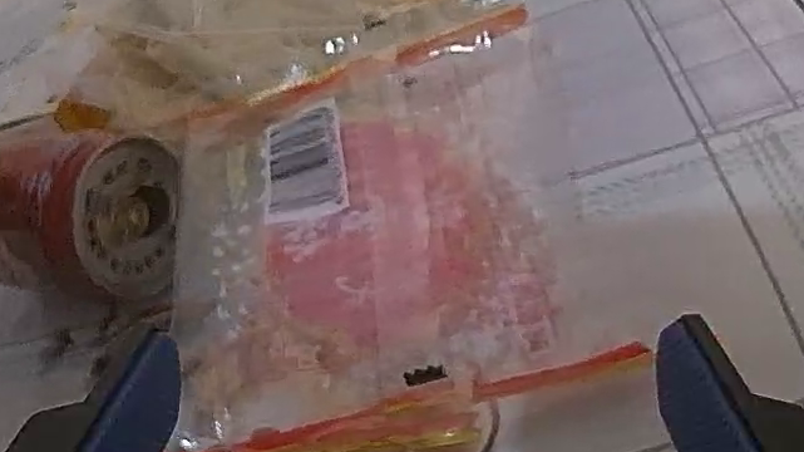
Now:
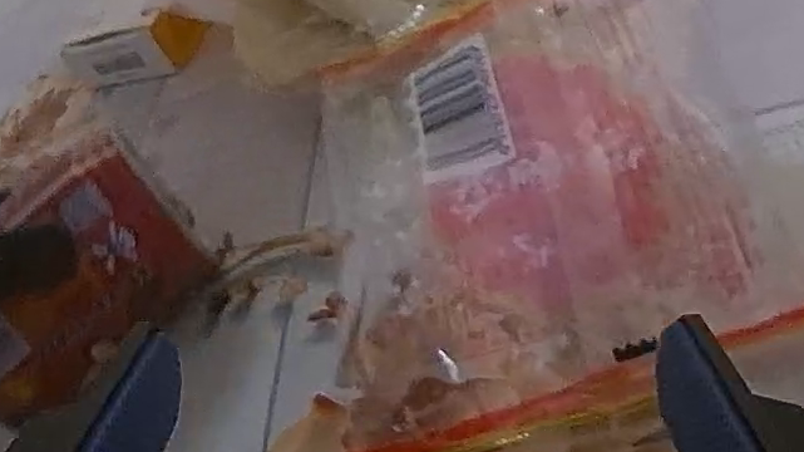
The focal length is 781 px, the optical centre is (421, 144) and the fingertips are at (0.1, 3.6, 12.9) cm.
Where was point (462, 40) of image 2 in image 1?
[316, 102]
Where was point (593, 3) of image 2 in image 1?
[439, 77]
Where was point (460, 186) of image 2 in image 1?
[296, 229]
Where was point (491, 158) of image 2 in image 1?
[326, 207]
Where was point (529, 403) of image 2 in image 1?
[330, 423]
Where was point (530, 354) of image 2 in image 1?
[337, 381]
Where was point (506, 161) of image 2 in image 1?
[339, 210]
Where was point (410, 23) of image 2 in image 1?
[272, 86]
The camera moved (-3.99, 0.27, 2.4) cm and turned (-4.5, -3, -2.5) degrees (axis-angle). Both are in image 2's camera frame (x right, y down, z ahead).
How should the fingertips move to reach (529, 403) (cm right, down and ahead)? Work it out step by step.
Match in image 1: (330, 423)
Lens distortion: small
With the camera's turn undone = (330, 423) rotated by (4.5, 3, 2.5) degrees = (363, 351)
Parallax in x = 363 − 529 = -166 px
Pixels from centre = 363 − 421 = -58 px
Depth = (focal length × move right − pixels from centre × move ahead) / parallax = (781 × (-3.99) − (-58) × 2.4) / (-166) = (-3116.19 − (-139.2)) / (-166) = -2976.99 / (-166) = 17.9 cm
Right of the camera ≈ 2.6 cm
Down from the camera ≈ 6.2 cm
Offset = (right, down, depth) − fingertips = (2.6, 6.2, 17.9) − (0.1, 3.6, 12.9) = (2.5, 2.6, 5.0) cm
Between the fingers? no
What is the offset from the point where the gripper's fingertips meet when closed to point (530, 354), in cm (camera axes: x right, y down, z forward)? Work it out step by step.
Match in image 1: (337, 381)
Lens distortion: small
With the camera's turn undone = (337, 381) rotated by (4.5, 3, 2.5) degrees = (371, 312)
Parallax in x = 371 − 530 = -159 px
Pixels from centre = 371 − 421 = -50 px
Depth = (focal length × move right − pixels from centre × move ahead) / parallax = (781 × (-3.99) − (-50) × 2.4) / (-159) = (-3116.19 − (-120)) / (-159) = -2996.19 / (-159) = 18.8 cm
Right of the camera = (x − centre x) × depth / focal length = (530 − 421) × 18.8 / 781 = 2.6 cm
Down from the camera = (y − centre y) × depth / focal length = (354 − 144) × 18.8 / 781 = 5.1 cm
Offset = (right, down, depth) − fingertips = (2.6, 5.1, 18.8) − (0.1, 3.6, 12.9) = (2.5, 1.5, 5.9) cm
Between the fingers? no
